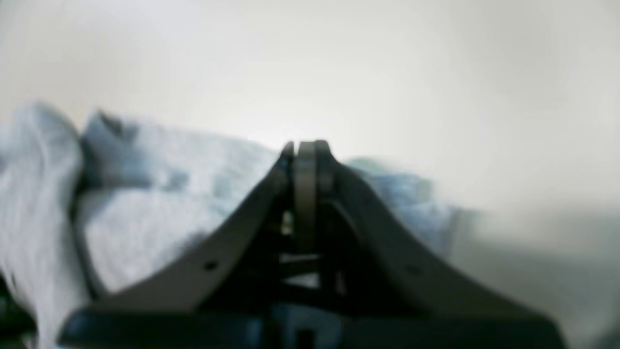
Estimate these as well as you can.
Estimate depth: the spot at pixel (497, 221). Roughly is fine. 5 inches
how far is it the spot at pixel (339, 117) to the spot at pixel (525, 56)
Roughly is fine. 4 inches
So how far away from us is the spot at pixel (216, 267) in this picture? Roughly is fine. 2 inches
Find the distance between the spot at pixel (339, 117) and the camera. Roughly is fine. 6 inches
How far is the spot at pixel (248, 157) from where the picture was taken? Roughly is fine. 6 inches
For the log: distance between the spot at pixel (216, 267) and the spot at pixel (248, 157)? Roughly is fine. 4 inches
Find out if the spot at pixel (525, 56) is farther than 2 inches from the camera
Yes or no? yes
